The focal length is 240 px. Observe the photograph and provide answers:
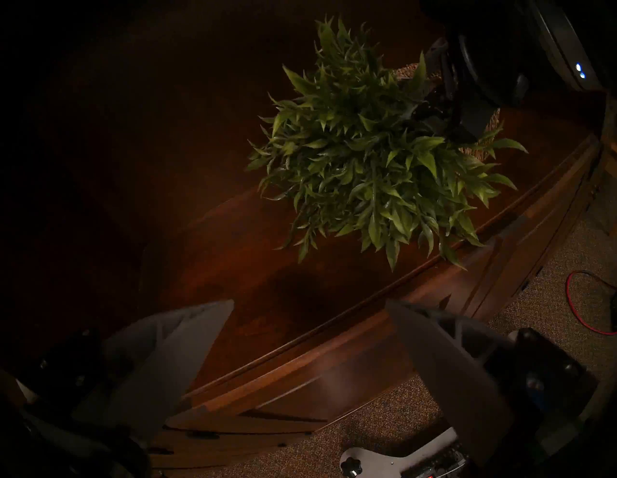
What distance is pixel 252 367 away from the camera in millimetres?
217

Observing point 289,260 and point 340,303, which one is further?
point 289,260

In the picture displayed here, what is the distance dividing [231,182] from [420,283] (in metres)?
0.318

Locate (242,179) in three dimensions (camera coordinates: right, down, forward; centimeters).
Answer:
(-11.0, -10.2, 38.9)

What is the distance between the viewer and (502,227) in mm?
239

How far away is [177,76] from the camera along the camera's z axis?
0.859ft

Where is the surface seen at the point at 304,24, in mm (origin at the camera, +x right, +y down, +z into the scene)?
(-5, -299, 280)

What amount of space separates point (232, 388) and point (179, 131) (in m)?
0.329

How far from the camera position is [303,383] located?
25.8 centimetres

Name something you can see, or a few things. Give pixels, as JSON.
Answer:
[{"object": "plant", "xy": [366, 167]}]

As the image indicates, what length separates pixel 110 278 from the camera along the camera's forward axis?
28.8 centimetres

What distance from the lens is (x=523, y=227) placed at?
25.1 cm

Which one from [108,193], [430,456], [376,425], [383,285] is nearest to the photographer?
[383,285]

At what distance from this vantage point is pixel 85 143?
25.7cm

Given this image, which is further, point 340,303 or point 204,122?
point 204,122

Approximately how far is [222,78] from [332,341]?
1.149ft

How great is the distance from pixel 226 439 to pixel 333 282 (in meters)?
0.323

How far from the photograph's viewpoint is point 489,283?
355mm
